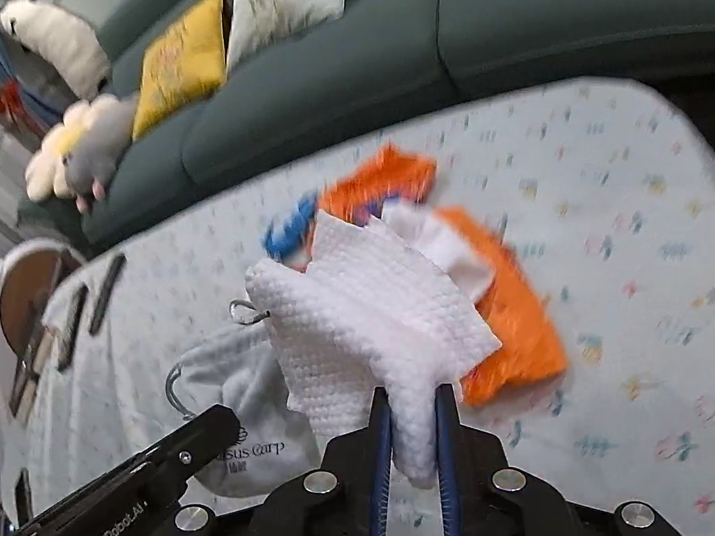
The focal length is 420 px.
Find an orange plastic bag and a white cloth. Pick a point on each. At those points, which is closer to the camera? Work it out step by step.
Orange plastic bag: at (532, 355), depth ≈ 22.6 cm
White cloth: at (371, 315), depth ≈ 13.2 cm
Depths: 13.2 < 22.6
Closer to the camera: white cloth
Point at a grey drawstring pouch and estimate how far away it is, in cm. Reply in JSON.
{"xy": [232, 370], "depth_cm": 18.8}
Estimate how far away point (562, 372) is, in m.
0.232
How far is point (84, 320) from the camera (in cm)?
58.4
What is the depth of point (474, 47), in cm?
64.3
